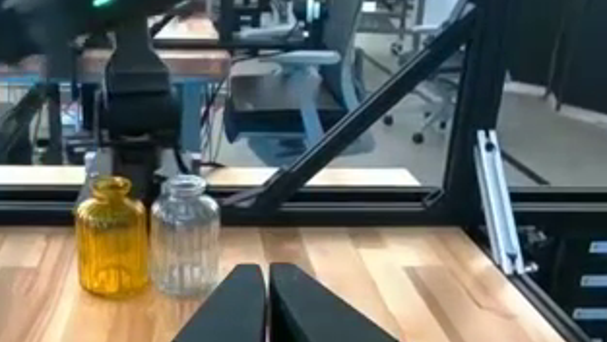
1. Pushing the amber vase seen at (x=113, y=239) from its right side in the image, would it travel toward the middle or the edge of the photo?
A) the edge
B) the middle
A
2. Assuming x increases rightward, does the amber vase have a smaller x-coordinate than the image's centre pixel?
A) yes
B) no
A
